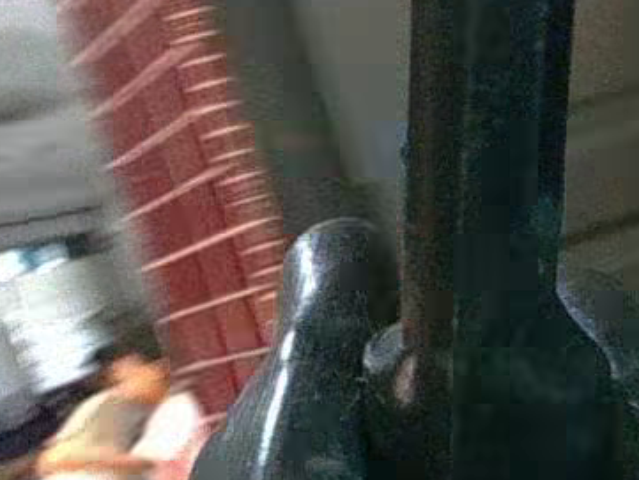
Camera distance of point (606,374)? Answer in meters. approx. 0.060 meters
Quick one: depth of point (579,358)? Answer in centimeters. approx. 5.9 centimeters
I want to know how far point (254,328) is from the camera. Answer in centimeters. approx. 56.4 centimeters
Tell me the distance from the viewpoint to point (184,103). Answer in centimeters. approx. 56.4 centimeters
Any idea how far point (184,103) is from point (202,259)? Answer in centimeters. approx. 12.3 centimeters
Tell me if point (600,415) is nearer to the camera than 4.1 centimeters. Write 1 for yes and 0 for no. 0
